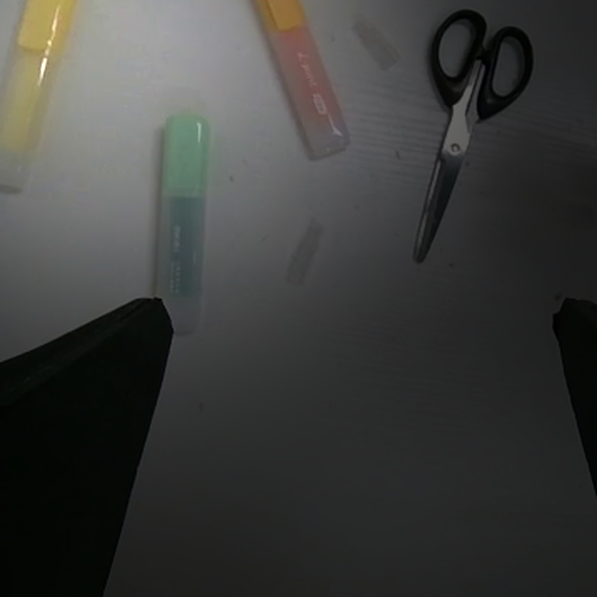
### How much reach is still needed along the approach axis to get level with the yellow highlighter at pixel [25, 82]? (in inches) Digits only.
8.0

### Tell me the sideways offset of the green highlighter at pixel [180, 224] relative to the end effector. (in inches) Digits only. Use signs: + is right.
-4.1

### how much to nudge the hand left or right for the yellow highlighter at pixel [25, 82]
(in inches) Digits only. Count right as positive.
-7.4

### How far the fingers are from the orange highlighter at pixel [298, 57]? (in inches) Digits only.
10.2

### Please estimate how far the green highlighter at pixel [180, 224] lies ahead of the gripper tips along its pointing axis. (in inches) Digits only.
5.7

